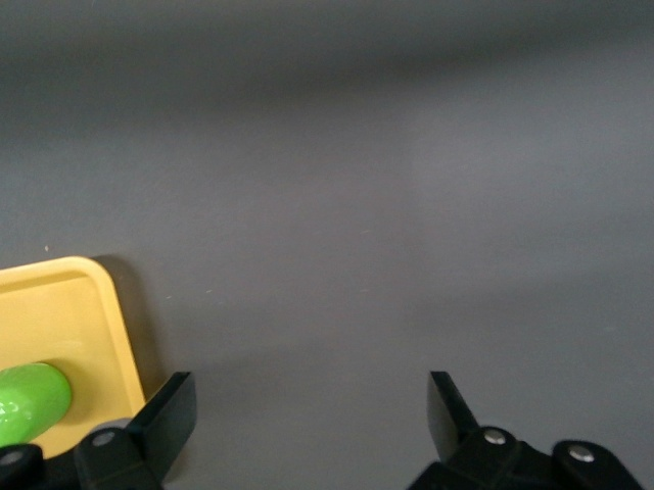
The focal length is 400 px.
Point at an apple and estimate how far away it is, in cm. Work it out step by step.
Location: (32, 401)
Endpoints: (36, 362), (36, 437)
Size in pixels = 437 - 362 = 75 px
Physical size ≈ 7.4 cm
Distance = focal length × physical size / size in pixels = 400 × 7.4 / 75 = 39.5 cm
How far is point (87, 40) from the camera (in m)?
0.388
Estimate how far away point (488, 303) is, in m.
0.441
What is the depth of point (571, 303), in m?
0.447
